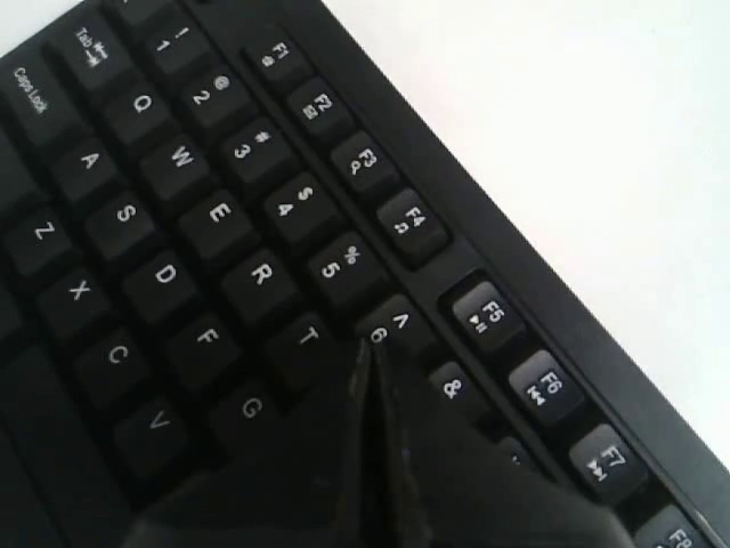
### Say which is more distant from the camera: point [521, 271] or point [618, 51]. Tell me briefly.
Comparing point [521, 271] with point [618, 51], the object at greater depth is point [618, 51].

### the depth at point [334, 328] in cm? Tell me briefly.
Point [334, 328] appears at a camera distance of 13.1 centimeters.

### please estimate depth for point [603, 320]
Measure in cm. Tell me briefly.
Looking through the camera, point [603, 320] is about 14.0 centimeters away.

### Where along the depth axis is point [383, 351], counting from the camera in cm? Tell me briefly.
Point [383, 351] appears at a camera distance of 10.8 centimeters.

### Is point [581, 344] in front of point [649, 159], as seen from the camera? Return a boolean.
true

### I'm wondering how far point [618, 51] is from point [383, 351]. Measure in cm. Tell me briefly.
A straight line from point [383, 351] to point [618, 51] would be 11.3 centimeters long.

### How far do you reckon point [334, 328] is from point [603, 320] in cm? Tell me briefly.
A straight line from point [334, 328] to point [603, 320] would be 6.7 centimeters long.

